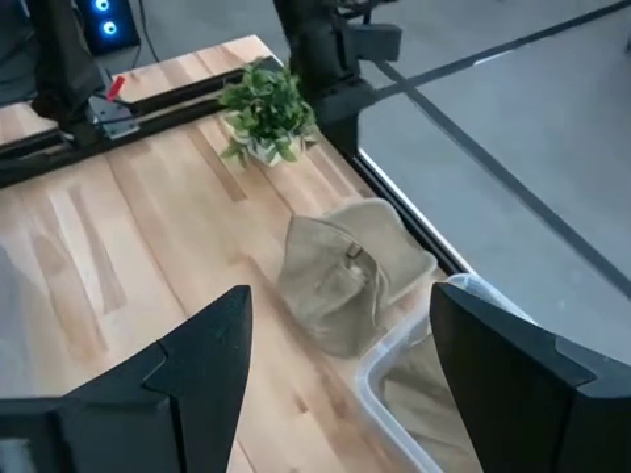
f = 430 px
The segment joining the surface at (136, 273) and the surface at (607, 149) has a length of 2270 mm.
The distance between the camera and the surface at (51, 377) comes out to 507 mm.
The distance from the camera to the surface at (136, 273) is 592 mm.
